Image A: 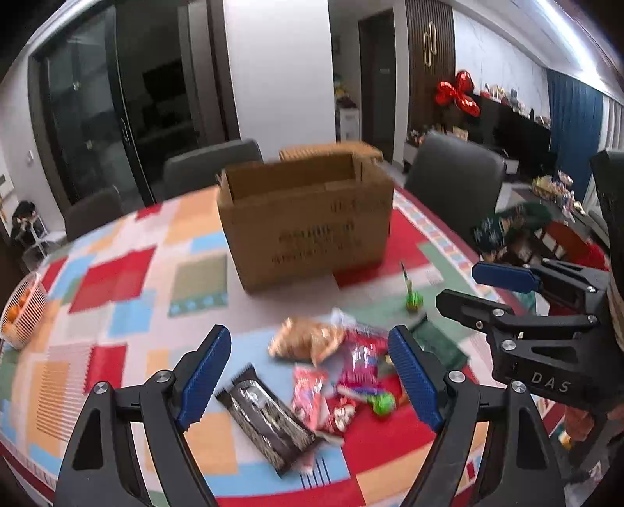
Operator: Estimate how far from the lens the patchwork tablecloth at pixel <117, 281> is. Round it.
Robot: 0.40 m
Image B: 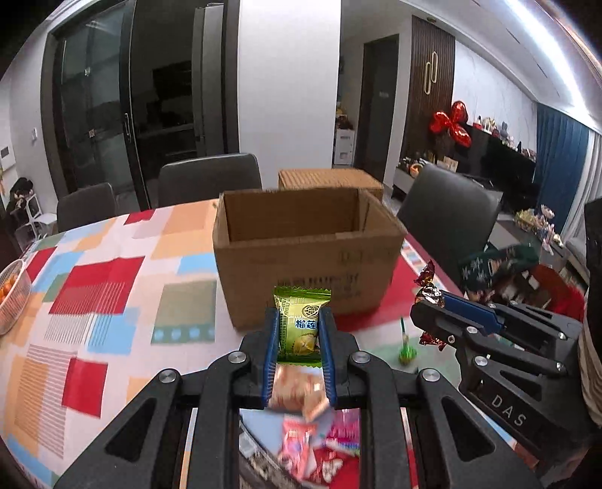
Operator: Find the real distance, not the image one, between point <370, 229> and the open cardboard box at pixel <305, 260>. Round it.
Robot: 0.16 m
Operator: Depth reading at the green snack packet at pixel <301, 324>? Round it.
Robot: 0.12 m
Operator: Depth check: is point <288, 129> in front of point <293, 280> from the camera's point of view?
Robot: no
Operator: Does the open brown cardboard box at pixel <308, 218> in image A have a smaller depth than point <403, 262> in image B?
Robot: yes
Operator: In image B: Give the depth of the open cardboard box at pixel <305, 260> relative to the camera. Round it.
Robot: 0.26 m
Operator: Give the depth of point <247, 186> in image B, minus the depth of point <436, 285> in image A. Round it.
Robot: 0.42 m
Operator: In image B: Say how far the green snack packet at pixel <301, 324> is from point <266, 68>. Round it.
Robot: 1.41 m
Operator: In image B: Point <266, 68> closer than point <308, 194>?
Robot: no
